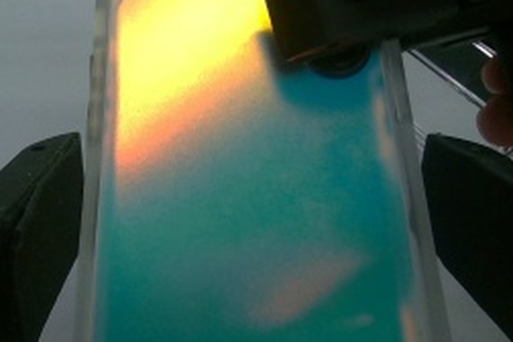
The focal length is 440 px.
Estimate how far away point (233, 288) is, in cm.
7.9
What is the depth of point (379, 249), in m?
0.080
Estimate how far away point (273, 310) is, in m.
0.077
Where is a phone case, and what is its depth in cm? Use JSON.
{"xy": [261, 281], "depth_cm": 7.9}
